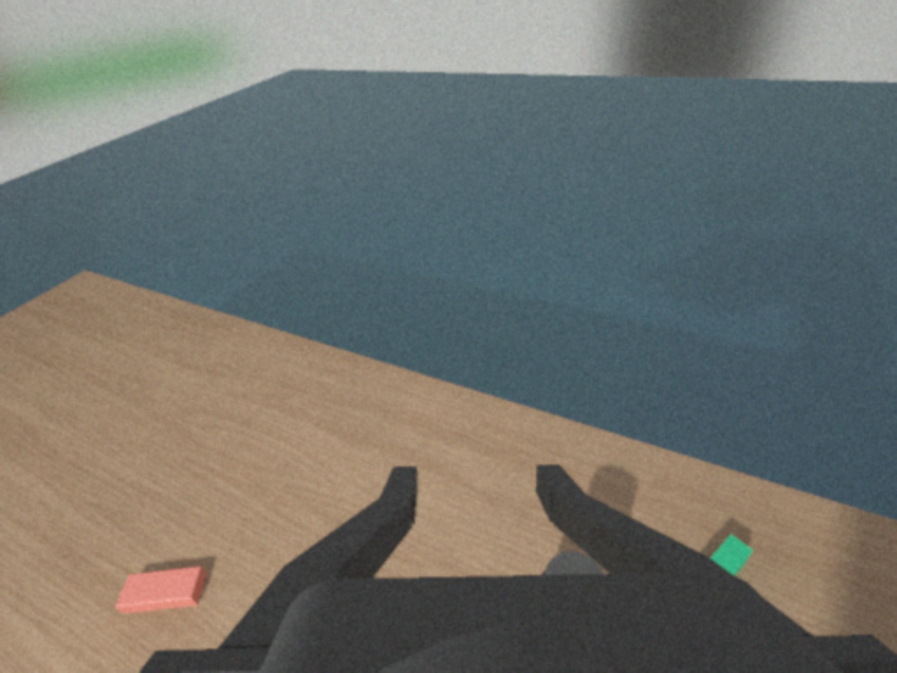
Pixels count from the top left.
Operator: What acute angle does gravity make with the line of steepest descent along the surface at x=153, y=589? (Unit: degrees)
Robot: 90
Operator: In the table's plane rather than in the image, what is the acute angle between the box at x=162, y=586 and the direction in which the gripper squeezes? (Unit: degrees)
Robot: 3
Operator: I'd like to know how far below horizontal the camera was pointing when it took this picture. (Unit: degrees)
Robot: 40
